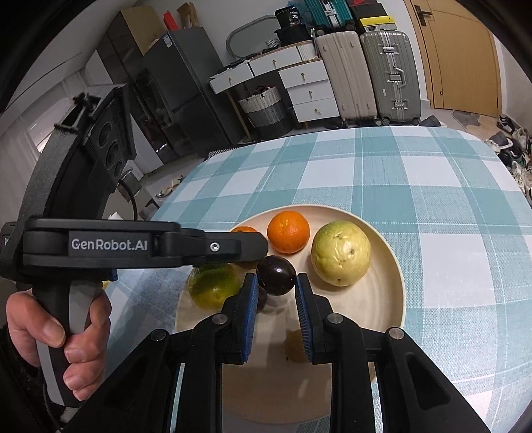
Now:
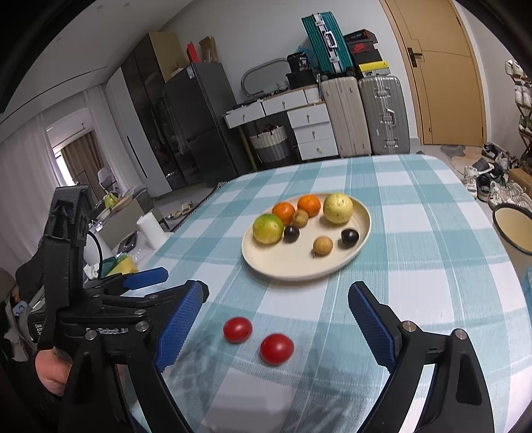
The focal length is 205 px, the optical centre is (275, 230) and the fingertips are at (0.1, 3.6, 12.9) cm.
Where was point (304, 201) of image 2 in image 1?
[277, 227]
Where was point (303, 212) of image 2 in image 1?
[275, 249]
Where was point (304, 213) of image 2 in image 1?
[277, 250]
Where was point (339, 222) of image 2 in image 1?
[342, 287]
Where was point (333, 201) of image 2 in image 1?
[331, 251]
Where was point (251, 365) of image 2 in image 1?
out of view
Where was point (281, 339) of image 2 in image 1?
out of view
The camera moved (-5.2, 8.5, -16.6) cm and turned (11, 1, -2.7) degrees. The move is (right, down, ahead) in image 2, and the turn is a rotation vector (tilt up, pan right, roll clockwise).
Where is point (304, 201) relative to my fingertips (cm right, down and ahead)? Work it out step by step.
Same point in image 1: (277, 227)
Lens distortion: small
Without the rotation = (277, 227) rotated by (-11, -1, 2.7) degrees = (273, 267)
Shift in y = 267 − 201 = 66 px
Pixels from centre = 267 − 230 = 37 px
Depth = (focal length × move down − pixels from centre × move ahead) ÷ shift = (205 × 8.5 − 37 × (-16.6)) ÷ 66 = (1742.5 − (-614.2)) ÷ 66 = 2356.7 ÷ 66 = 35.7 cm
Right of the camera ≈ 5.0 cm
Down from the camera ≈ -5.2 cm
From the fingertips = (right, down, depth) − fingertips = (5.0, -5.2, 35.7) − (0.1, 3.6, 12.9) = (4.9, -8.8, 22.8) cm
If I closed now, would that point be between the fingertips? no
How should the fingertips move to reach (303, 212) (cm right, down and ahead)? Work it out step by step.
Same point in image 1: (275, 249)
Lens distortion: small
Without the rotation = (275, 249) rotated by (-11, -1, 2.7) degrees = (269, 290)
Shift in y = 290 − 212 = 78 px
Pixels from centre = 290 − 230 = 60 px
Depth = (focal length × move down − pixels from centre × move ahead) ÷ shift = (205 × 8.5 − 60 × (-16.6)) ÷ 78 = (1742.5 − (-996)) ÷ 78 = 2738.5 ÷ 78 = 35.1 cm
Right of the camera = (x − centre x) × depth ÷ focal length = (303 − 275) × 35.1 ÷ 205 = 4.8 cm
Down from the camera = (y − centre y) × depth ÷ focal length = (212 − 230) × 35.1 ÷ 205 = -3.1 cm
From the fingertips = (right, down, depth) − fingertips = (4.8, -3.1, 35.1) − (0.1, 3.6, 12.9) = (4.7, -6.7, 22.2) cm
If I closed now, would that point be between the fingertips? no
